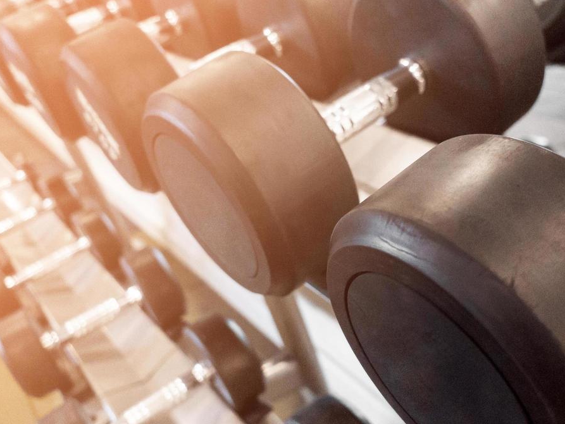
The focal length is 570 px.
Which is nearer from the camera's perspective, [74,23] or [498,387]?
[498,387]

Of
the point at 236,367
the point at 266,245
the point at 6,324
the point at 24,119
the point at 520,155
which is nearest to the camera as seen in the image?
the point at 520,155

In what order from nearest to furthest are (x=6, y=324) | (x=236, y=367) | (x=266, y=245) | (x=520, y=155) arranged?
(x=520, y=155) < (x=266, y=245) < (x=236, y=367) < (x=6, y=324)

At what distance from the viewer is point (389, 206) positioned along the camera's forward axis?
0.38 meters

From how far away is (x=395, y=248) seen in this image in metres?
0.36

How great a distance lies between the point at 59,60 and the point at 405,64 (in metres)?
0.74

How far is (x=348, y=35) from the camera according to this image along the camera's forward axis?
95cm

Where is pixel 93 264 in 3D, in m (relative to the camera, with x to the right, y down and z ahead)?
(-0.43, 0.12, 1.36)

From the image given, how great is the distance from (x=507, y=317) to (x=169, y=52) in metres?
1.27

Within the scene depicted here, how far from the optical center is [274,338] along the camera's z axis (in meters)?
1.28

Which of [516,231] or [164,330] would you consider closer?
[516,231]

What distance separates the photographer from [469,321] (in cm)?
33

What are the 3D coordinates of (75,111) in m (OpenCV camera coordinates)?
(-0.44, -0.21, 1.30)

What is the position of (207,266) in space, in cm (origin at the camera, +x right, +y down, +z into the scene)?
(-17, 13, 136)

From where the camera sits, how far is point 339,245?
415 millimetres

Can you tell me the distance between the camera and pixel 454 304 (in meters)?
0.33

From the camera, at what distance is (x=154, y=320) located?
3.90 feet

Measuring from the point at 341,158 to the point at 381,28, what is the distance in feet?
0.96

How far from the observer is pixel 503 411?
0.35 metres

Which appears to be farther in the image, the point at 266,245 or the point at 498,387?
the point at 266,245

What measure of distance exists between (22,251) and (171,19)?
2.31ft

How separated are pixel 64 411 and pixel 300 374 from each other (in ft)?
1.40

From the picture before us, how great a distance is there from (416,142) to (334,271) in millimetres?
490
